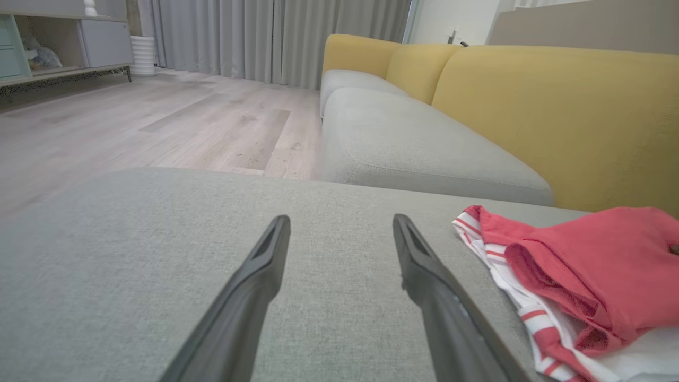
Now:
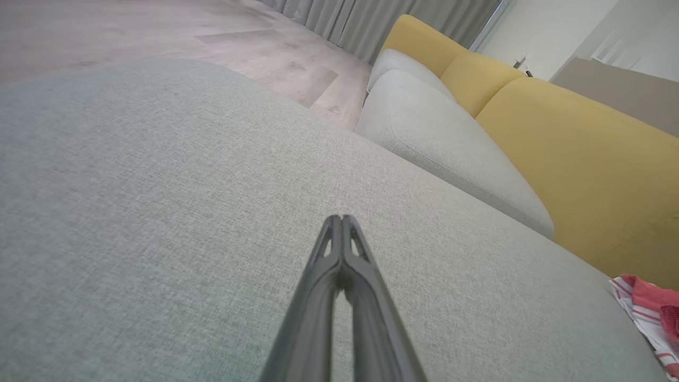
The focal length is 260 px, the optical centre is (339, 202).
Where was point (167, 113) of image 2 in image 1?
[54, 271]
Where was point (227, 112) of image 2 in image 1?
[134, 233]
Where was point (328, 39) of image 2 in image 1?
[271, 82]
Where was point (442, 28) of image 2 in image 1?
[370, 33]
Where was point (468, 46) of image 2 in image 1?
[400, 40]
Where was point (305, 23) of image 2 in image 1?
[245, 76]
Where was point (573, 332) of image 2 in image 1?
hidden
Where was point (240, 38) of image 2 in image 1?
[185, 114]
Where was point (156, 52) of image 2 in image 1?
[104, 160]
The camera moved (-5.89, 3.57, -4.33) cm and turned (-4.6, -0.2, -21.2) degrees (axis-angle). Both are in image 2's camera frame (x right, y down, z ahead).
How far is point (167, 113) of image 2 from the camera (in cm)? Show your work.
In image 1: (54, 271)
Lens distortion: too large to triangulate
Depth ≈ 22.3 cm
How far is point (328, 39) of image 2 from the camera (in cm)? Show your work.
In image 1: (271, 82)
Lens distortion: small
Without the rotation = (271, 82) rotated by (4.6, 0.2, 21.2) degrees = (323, 39)
Shift in x = 323 - 328 = -5 px, too small to triangulate
Depth ≈ 318.0 cm
